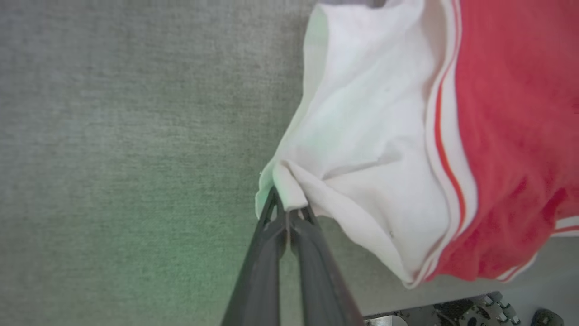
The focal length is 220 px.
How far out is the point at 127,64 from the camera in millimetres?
89

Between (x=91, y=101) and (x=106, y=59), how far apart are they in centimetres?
1.9

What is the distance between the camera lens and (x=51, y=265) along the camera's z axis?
96mm

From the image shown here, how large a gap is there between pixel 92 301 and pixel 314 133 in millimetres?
133

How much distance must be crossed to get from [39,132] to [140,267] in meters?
0.073

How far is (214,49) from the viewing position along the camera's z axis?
0.307ft

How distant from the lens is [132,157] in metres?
0.095

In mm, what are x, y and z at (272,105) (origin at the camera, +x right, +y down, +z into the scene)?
(-7, -24, 101)

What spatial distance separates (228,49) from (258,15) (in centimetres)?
2.0

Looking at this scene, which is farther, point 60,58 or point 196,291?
point 196,291

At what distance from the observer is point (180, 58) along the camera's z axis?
0.302ft

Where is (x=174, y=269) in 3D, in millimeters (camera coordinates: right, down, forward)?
(-55, 54, 107)

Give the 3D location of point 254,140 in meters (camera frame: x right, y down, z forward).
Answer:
(-0.015, -0.008, 0.102)

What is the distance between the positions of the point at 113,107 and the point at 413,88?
0.137 metres

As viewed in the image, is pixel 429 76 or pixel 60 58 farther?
pixel 429 76

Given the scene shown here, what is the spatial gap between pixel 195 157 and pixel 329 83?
0.068 metres

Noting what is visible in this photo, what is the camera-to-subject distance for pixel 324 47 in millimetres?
92

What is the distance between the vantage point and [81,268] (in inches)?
3.90

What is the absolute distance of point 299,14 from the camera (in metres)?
0.098

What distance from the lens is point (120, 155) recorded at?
0.094 m
